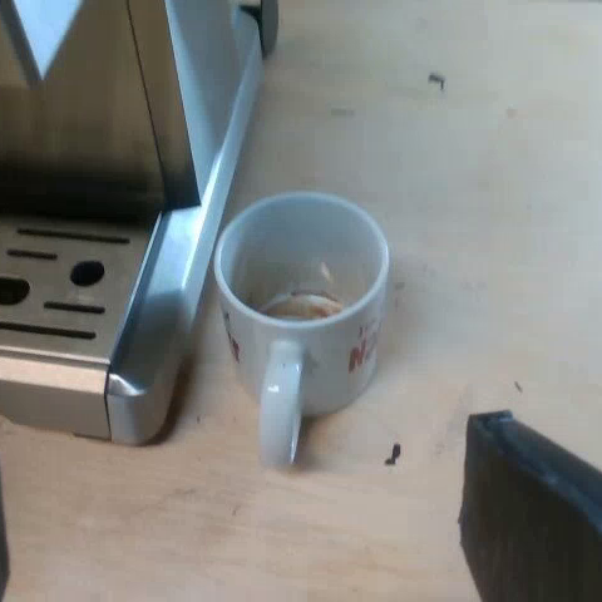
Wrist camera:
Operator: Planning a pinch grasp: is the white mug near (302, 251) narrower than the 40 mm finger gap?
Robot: No
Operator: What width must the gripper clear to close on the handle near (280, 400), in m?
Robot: About 0.018 m
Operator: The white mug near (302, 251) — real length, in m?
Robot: About 0.118 m
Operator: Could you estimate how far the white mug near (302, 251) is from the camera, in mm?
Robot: About 406 mm
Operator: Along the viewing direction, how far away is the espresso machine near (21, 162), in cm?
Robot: About 43.7 cm
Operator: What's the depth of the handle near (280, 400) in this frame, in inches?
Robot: About 13.3 in
